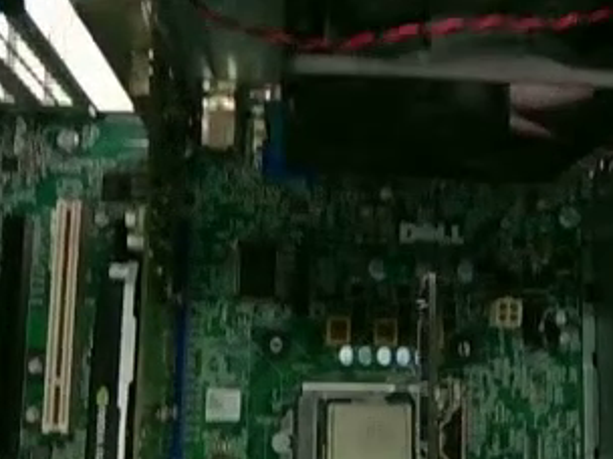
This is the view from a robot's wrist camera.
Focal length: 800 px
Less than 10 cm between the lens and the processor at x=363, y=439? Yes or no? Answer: no
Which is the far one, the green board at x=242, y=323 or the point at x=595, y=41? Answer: the green board at x=242, y=323
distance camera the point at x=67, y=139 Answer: 32.7 cm
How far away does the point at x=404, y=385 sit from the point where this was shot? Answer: 30.8 cm
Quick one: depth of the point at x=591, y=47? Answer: 18.9 cm
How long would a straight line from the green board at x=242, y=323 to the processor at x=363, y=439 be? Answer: 6.6 cm
